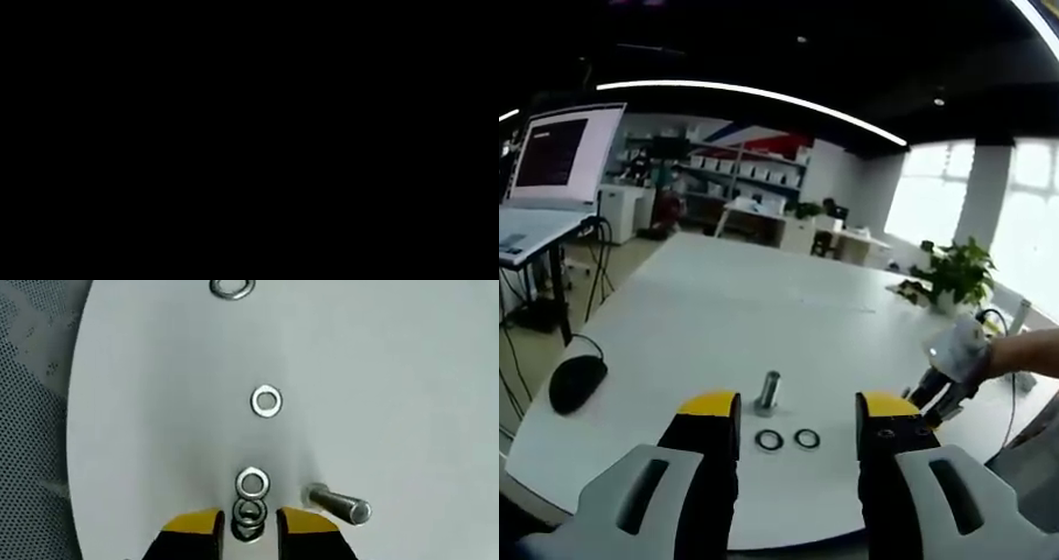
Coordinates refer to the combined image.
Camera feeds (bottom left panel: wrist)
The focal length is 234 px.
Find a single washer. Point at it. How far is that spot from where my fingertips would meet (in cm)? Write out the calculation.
Where the fingertips would meet: at (259, 501), depth ≈ 12.8 cm
Single washer: at (266, 401), depth ≈ 13.8 cm
Ahead = object depth − fingertip depth = 13.8 − 12.8 = 1.0 cm
Right of the fingertips ≈ 0.4 cm
Down from the fingertips ≈ -5.8 cm
Total distance = √(ahead² + right² + down²) = √(1.0² + 0.4² + (-5.8)²) = 5.9 cm
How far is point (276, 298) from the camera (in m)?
0.158
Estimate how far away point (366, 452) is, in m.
0.127
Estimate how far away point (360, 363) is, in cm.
14.3
